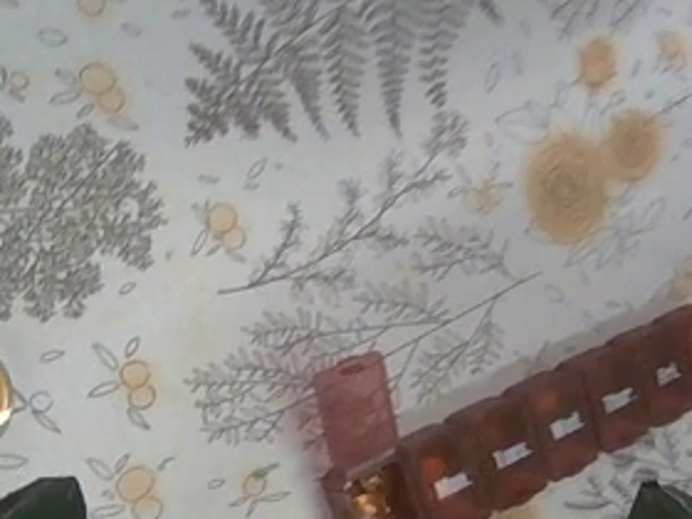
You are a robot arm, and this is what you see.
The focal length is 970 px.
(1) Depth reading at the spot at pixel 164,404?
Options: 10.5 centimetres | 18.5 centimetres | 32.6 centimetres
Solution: 32.6 centimetres
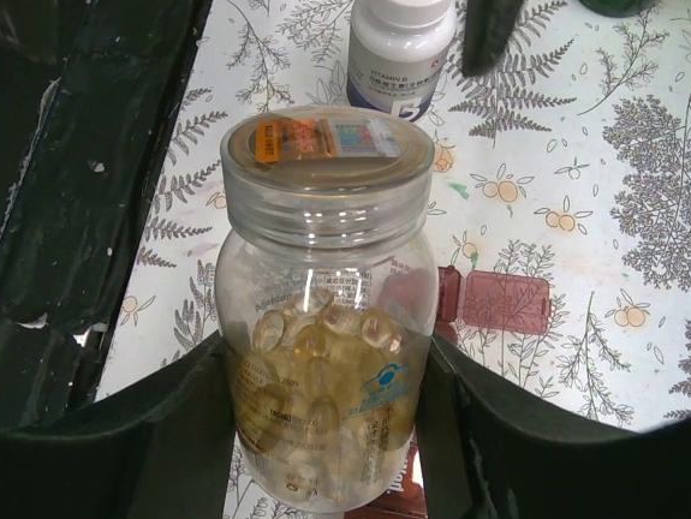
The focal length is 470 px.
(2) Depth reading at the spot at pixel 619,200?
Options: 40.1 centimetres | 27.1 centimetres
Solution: 27.1 centimetres
